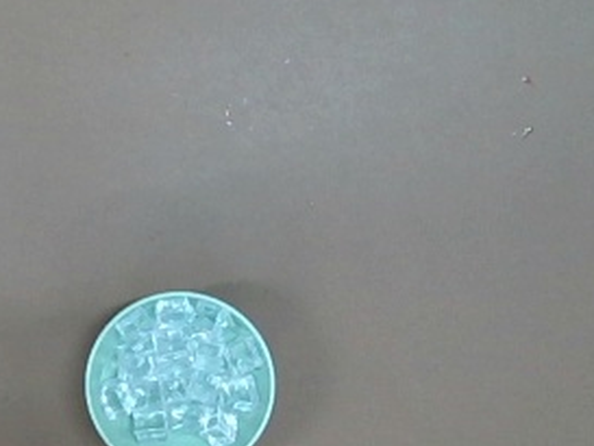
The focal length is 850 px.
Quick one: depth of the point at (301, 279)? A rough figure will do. Maybe 25 in.
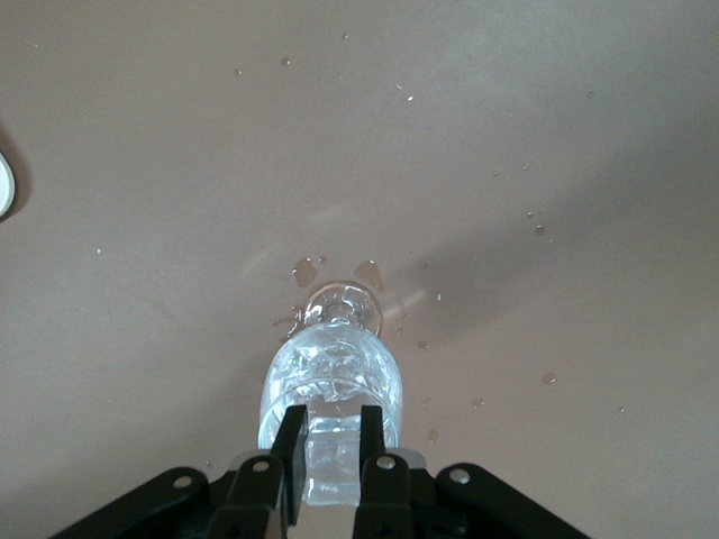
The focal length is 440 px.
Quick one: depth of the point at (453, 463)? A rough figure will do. Maybe 16 in.
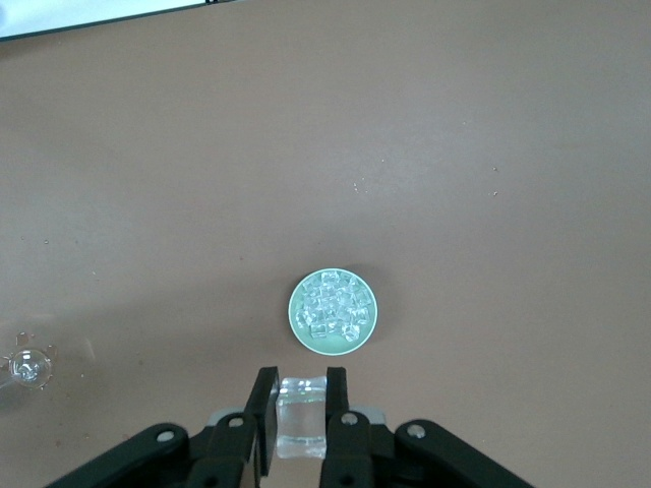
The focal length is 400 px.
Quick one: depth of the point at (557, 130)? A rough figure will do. Maybe 24 in.
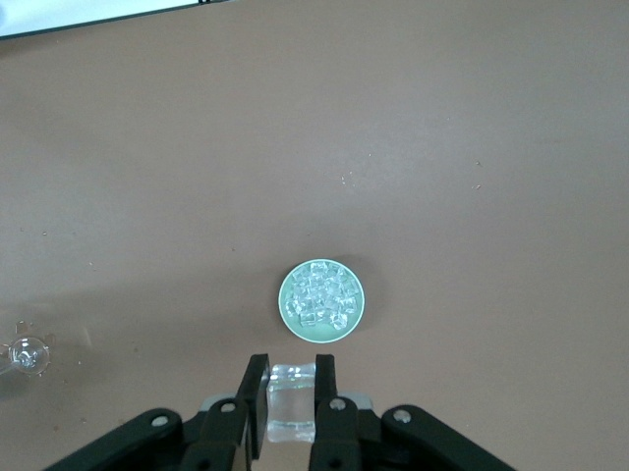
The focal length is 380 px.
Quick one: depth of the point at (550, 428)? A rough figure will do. Maybe 26 in.
